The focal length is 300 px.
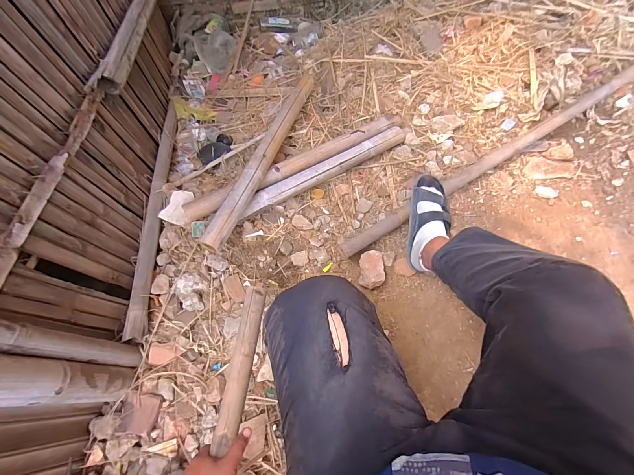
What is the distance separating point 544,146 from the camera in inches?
42.13

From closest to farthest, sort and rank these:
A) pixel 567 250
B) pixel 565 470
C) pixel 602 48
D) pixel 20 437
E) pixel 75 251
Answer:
pixel 565 470 < pixel 20 437 < pixel 75 251 < pixel 567 250 < pixel 602 48

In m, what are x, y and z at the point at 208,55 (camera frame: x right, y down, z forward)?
(-0.511, -0.855, 1.419)

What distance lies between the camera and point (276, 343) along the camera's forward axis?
0.442 metres

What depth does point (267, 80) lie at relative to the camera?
1.322 m

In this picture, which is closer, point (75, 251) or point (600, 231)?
point (75, 251)

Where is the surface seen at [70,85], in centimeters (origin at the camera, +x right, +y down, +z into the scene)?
(-64.5, -39.9, 79.0)

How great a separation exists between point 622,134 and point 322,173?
109.0cm

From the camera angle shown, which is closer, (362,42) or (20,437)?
(20,437)

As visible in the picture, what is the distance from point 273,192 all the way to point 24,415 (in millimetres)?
750

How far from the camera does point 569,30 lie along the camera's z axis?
52.06 inches

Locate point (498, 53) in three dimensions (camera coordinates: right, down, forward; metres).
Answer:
(0.769, -0.779, 1.278)

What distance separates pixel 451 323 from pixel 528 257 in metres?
0.404

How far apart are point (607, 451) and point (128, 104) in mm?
1376

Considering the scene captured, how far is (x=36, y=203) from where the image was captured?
0.622 m

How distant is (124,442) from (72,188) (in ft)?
2.022

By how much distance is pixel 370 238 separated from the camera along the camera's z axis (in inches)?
34.76

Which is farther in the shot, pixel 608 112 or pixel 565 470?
pixel 608 112

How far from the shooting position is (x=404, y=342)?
81.1 cm

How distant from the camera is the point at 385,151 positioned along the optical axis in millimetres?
1081

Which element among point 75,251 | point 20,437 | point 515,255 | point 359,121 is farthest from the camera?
point 359,121

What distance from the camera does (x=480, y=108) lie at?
115.0 cm

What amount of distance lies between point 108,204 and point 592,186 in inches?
58.93
